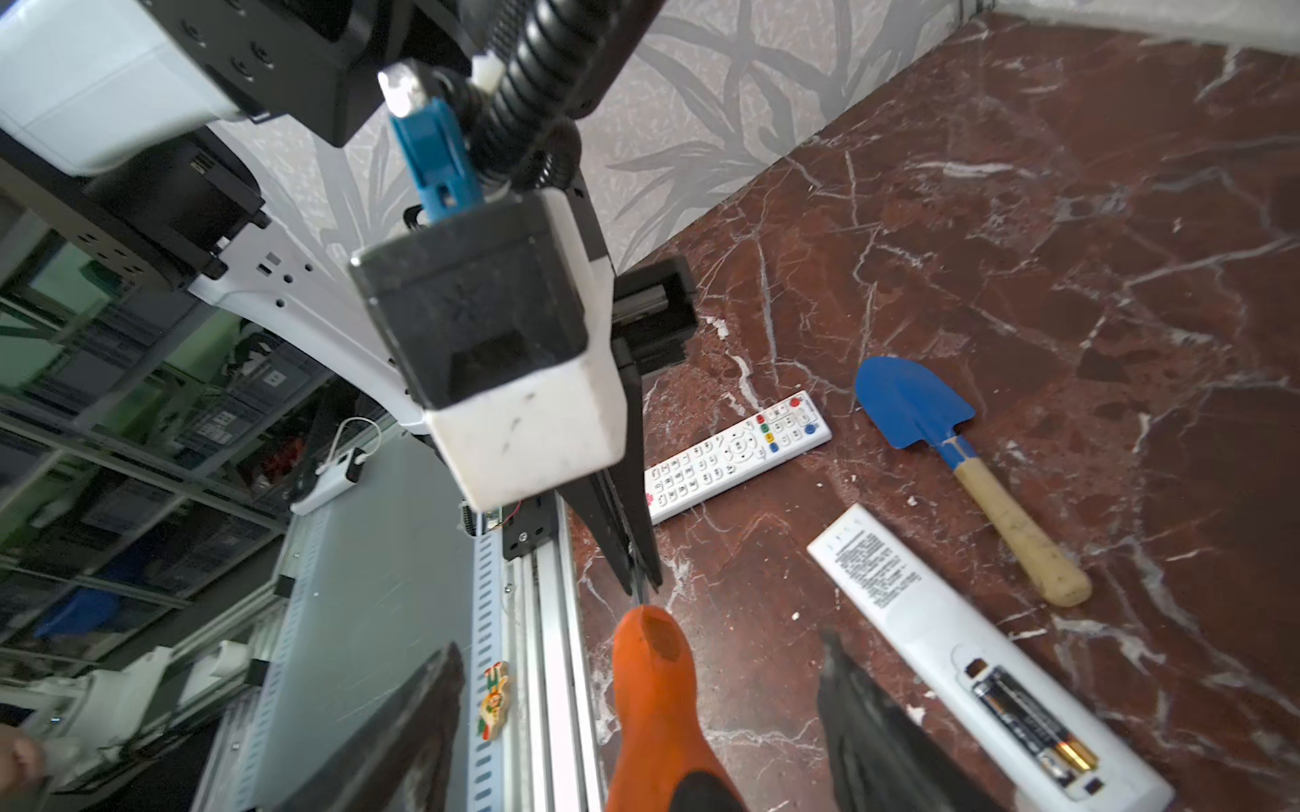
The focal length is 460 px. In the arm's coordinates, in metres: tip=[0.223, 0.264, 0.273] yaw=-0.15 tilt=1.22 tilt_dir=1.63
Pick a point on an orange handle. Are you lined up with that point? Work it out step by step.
Orange handle: pixel (670, 765)
Where the gripper would land if lowered straight down: (661, 685)
Offset right in the image ≈ 0.008 m
Offset up in the image ≈ -0.015 m
Image right, in the arm's axes = (cos(yaw), sin(yaw)) = (cos(-0.15), sin(-0.15)) = (0.989, -0.149)
Image up, in the arm's axes = (-sin(yaw), cos(yaw)) = (0.149, 0.989)
Move = offset right × image right + offset up × image up = 0.008 × (0.989, -0.149) + (-0.015) × (0.149, 0.989) = (0.006, -0.016) m
New position = tip + move = (0.223, 0.264) + (0.006, -0.016) = (0.229, 0.248) m
Length of the move = √(0.006² + (-0.016)²) = 0.017 m
Lined up (within 0.02 m)? 0.017 < 0.02, so yes
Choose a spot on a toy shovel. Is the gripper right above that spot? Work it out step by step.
Toy shovel: pixel (909, 401)
Where the gripper would land if lowered straight down: (661, 685)
Offset right in the image ≈ 0.108 m
Offset up in the image ≈ 0.213 m
Image right, in the arm's axes = (cos(yaw), sin(yaw)) = (cos(-0.15), sin(-0.15)) = (0.989, -0.149)
Image up, in the arm's axes = (-sin(yaw), cos(yaw)) = (0.149, 0.989)
Move = offset right × image right + offset up × image up = 0.108 × (0.989, -0.149) + 0.213 × (0.149, 0.989) = (0.139, 0.195) m
New position = tip + move = (0.223, 0.264) + (0.139, 0.195) = (0.362, 0.459) m
Length of the move = √(0.139² + 0.195²) = 0.239 m
Lined up (within 0.02 m)? 0.239 ≥ 0.02, so no
